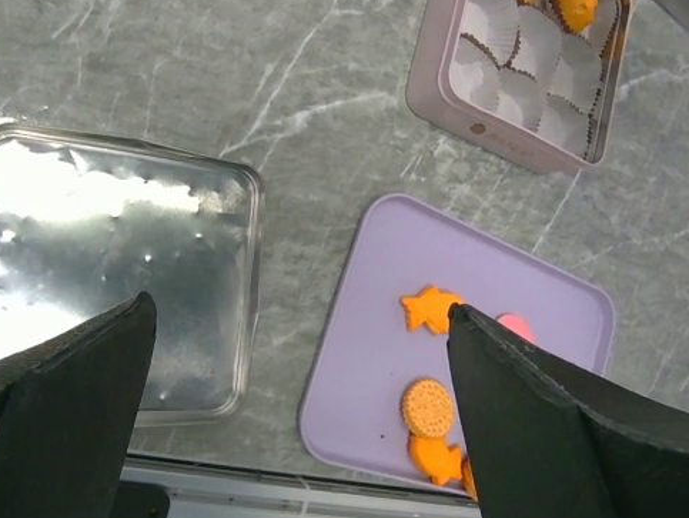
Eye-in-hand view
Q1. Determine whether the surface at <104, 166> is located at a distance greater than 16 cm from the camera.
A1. yes

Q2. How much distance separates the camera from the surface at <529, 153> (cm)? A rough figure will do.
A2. 50

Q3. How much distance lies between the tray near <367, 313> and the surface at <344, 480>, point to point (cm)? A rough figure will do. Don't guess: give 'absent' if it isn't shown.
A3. 13

